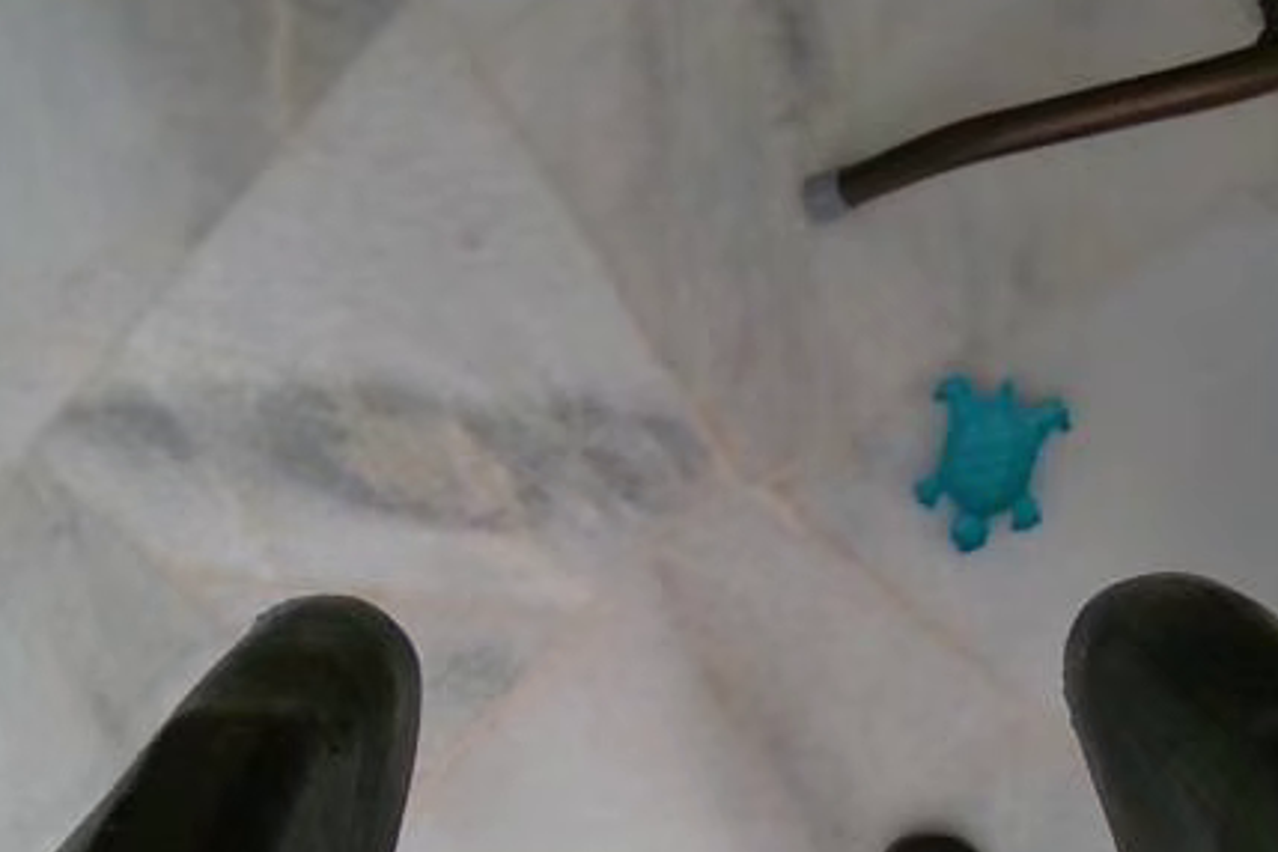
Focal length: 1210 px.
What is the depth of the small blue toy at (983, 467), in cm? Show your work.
Actual size ≈ 9.2 cm
Edge pixels: (958, 550), (1010, 383)
Size in the image = √((1010 - 958)² + (550 - 383)²) = 175 px
Depth = focal length × actual size / size in the image = 1210 × 9.2 / 175 = 63.6 cm
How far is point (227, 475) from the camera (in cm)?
69.2
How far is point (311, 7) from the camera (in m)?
0.710
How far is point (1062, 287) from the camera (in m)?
0.649
